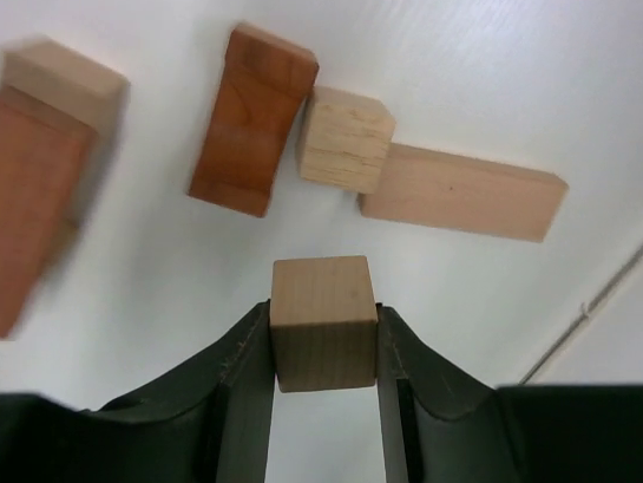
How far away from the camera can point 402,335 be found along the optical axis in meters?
0.109

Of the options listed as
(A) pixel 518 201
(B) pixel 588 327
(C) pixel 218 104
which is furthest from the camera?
(B) pixel 588 327

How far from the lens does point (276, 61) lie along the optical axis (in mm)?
152

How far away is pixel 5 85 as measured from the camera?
0.148 metres

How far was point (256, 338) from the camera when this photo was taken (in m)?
0.111

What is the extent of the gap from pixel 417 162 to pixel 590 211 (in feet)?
0.339

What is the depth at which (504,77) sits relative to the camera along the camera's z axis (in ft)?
0.615

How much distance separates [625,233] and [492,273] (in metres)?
0.073

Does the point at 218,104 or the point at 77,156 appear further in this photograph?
the point at 218,104

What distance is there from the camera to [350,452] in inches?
11.84

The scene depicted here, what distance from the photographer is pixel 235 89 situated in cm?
17.2

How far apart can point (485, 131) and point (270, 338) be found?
133 mm

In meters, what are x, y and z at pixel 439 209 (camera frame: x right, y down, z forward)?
(0.051, -0.014, 0.199)

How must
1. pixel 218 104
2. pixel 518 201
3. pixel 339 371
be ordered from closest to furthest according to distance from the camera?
pixel 339 371 → pixel 218 104 → pixel 518 201

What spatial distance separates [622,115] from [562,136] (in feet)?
0.092

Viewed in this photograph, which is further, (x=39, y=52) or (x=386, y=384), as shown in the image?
(x=39, y=52)

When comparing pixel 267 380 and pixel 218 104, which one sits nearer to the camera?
pixel 267 380

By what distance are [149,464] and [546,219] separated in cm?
20.0

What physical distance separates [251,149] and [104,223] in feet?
0.254

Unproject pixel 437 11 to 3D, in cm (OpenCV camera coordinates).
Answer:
(4.4, -8.7, 17.4)

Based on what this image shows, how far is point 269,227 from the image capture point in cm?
21.4

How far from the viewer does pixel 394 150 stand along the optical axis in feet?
0.617

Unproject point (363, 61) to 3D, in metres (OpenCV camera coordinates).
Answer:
(0.017, -0.070, 0.181)
